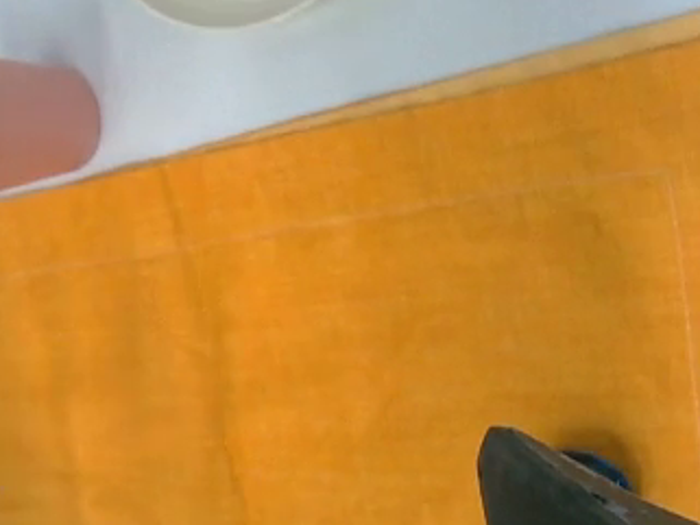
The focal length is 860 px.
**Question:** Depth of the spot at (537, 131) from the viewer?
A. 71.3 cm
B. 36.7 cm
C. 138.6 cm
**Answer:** B. 36.7 cm

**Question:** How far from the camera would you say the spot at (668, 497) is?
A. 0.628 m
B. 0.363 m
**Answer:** B. 0.363 m

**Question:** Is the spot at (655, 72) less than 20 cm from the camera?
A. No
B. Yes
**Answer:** A. No

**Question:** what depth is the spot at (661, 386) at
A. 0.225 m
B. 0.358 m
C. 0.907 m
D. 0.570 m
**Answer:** B. 0.358 m

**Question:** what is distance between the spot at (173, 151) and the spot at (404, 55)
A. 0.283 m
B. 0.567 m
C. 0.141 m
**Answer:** C. 0.141 m

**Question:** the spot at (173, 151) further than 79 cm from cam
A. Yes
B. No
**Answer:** B. No

